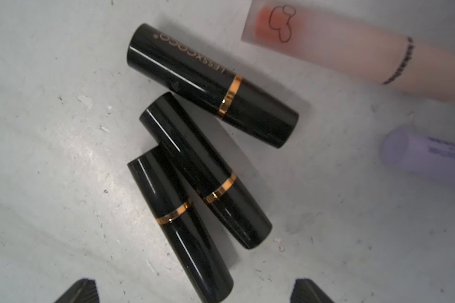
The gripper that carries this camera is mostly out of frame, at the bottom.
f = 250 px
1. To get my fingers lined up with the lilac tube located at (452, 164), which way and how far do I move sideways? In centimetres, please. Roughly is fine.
Right: 11 centimetres
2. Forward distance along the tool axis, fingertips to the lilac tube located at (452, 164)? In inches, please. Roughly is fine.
1 inch
